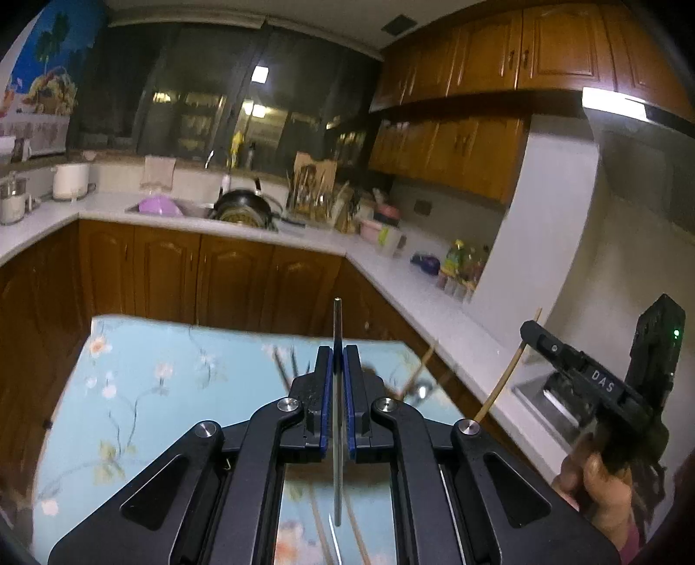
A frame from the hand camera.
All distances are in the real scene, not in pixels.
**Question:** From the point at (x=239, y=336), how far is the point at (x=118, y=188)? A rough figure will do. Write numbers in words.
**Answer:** One hundred fifty-six centimetres

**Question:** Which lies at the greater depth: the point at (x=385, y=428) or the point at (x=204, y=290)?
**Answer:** The point at (x=204, y=290)

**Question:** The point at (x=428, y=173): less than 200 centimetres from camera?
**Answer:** Yep

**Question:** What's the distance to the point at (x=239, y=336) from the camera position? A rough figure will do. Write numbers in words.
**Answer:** Fifty-six centimetres

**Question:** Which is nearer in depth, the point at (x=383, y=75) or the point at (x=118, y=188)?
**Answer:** The point at (x=118, y=188)

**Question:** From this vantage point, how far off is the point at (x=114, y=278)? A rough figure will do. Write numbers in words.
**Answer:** One hundred two centimetres

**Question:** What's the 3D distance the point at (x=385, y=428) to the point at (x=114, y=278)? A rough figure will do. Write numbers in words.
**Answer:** One hundred forty-seven centimetres

